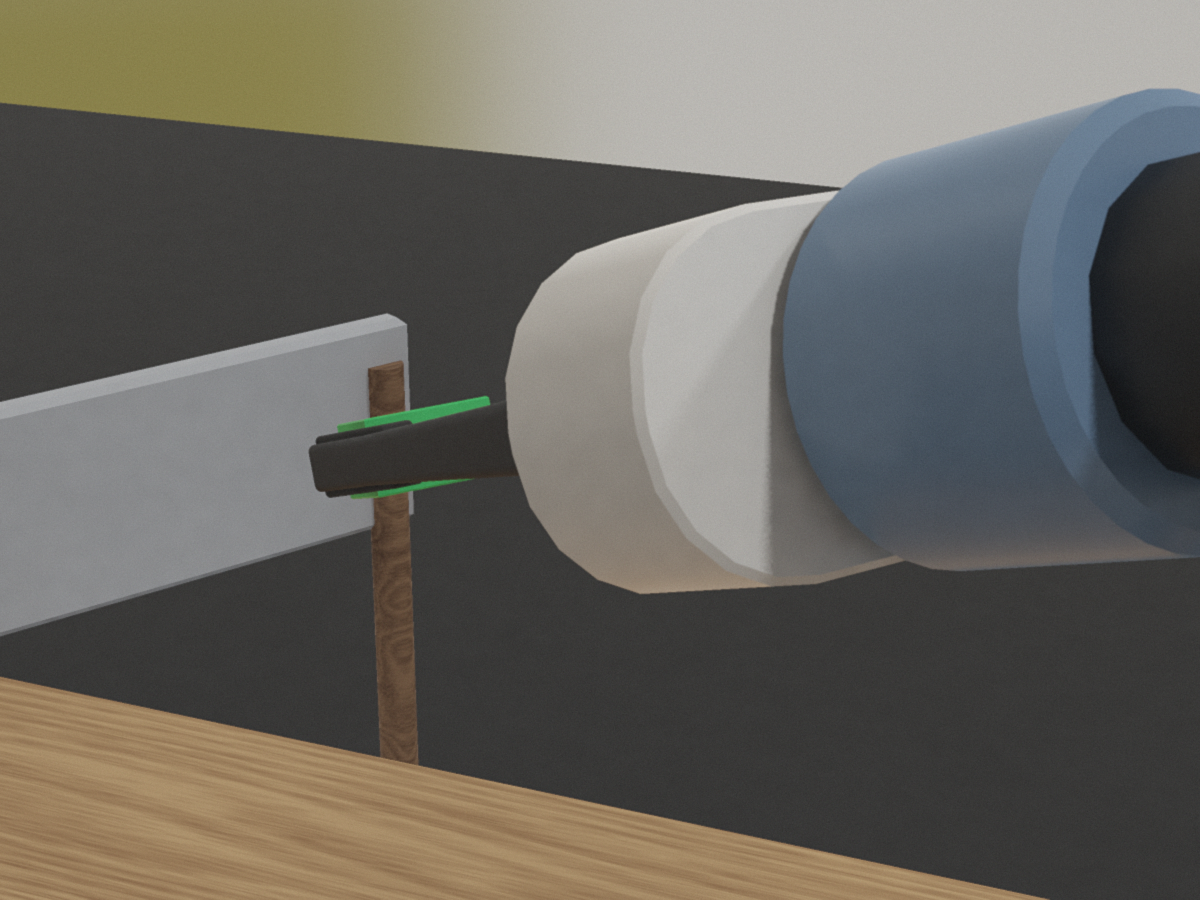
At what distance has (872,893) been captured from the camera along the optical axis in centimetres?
88.8

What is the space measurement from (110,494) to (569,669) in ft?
5.198

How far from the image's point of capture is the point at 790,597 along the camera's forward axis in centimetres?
334.3

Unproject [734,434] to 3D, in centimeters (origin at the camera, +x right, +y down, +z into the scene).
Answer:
(1.9, -0.2, 34.8)

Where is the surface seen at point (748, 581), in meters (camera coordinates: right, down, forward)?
(0.021, 0.019, 0.351)

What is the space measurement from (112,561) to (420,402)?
8.217ft

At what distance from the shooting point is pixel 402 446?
447mm

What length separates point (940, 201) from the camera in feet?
1.085

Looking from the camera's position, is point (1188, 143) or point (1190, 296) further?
point (1188, 143)

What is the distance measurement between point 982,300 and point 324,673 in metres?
2.857

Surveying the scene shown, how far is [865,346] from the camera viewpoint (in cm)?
33.5

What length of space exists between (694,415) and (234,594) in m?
3.072

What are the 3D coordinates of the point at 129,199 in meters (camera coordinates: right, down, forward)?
(-1.041, -0.554, 5.396)

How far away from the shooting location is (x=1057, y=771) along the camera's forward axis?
286.6cm

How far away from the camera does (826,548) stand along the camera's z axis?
355 mm

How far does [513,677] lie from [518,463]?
2763 mm

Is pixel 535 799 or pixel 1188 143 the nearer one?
pixel 1188 143

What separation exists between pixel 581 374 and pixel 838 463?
0.039 metres

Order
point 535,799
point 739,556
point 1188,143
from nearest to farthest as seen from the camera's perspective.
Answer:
point 1188,143 < point 739,556 < point 535,799

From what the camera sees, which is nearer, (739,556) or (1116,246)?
(1116,246)

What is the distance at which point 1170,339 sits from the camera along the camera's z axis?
0.302 m

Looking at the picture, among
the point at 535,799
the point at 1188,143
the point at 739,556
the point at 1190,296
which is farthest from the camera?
the point at 535,799

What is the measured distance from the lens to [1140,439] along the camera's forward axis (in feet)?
1.035
